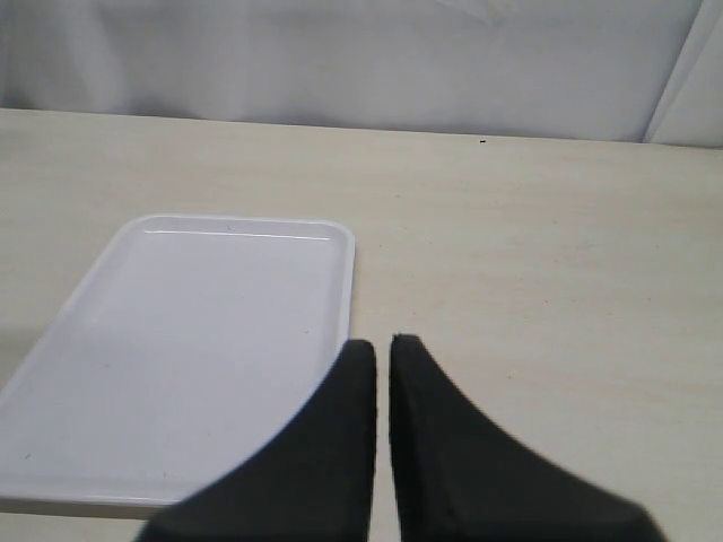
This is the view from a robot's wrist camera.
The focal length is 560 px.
[request] How far are the surface at <81, 512> and the tray at <205, 339> from each other?
[reply] 13.3 cm.
[request] How far are the surface at <284, 248> and the surface at <411, 183> from each other?
[reply] 18.7 cm.
[request] How far are the surface at <233, 295> and the surface at <460, 489> from each other?
[reply] 40.2 cm.
[request] How far are the surface at <654, 402> and the surface at <600, 40> from each other?
[reply] 44.7 cm.
[request] At what distance from the camera does the surface at <411, 183> appear?
[reply] 61.8 cm.
[request] Tell me: the tray at <205, 339> or the surface at <284, 248>, which is nearer the camera?
[reply] The tray at <205, 339>.
